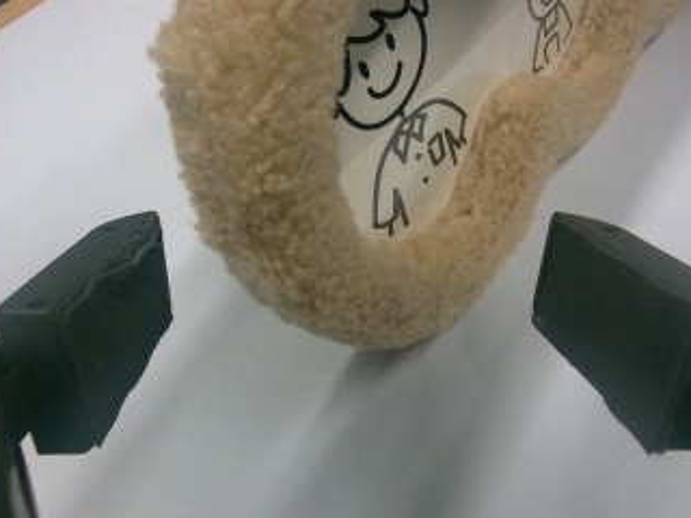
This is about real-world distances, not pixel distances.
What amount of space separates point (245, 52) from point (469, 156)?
101 millimetres

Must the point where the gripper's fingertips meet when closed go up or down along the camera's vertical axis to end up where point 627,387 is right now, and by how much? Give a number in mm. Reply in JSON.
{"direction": "down", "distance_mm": 26}

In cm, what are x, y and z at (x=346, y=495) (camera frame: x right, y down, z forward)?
(0.0, 6.6, 13.0)

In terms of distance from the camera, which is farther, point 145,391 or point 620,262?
point 145,391

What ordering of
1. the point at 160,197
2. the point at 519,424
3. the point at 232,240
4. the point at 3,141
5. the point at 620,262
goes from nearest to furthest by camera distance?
1. the point at 620,262
2. the point at 232,240
3. the point at 519,424
4. the point at 160,197
5. the point at 3,141

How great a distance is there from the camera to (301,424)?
5.65 inches

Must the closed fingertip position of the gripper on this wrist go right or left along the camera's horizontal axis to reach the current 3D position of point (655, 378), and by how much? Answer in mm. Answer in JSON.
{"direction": "right", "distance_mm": 49}

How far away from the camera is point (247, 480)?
13.5cm

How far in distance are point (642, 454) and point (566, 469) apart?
0.067 ft

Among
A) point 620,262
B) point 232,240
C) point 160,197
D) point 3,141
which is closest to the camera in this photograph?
point 620,262

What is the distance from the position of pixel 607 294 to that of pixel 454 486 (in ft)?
0.239

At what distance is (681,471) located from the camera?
125 mm

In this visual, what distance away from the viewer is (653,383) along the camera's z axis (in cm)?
7.7

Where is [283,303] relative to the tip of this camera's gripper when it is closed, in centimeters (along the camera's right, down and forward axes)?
(-1.5, 1.5, 0.7)

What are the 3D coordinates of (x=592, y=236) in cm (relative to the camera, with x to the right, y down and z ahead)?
(4.5, -0.4, 8.8)

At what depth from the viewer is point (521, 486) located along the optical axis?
127 millimetres

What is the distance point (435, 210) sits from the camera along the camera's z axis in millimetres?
158

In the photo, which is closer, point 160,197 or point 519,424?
point 519,424

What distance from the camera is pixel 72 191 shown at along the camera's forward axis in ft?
0.739

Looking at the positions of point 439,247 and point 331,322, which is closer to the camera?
point 331,322

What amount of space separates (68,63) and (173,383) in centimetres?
26.8

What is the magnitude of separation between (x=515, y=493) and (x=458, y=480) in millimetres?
14

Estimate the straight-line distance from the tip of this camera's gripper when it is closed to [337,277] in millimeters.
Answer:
12

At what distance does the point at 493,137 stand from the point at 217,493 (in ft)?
0.466

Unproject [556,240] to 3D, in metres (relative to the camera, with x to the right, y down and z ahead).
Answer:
(0.042, -0.004, 0.095)

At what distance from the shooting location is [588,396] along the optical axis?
0.139m

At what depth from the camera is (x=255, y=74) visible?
0.082m
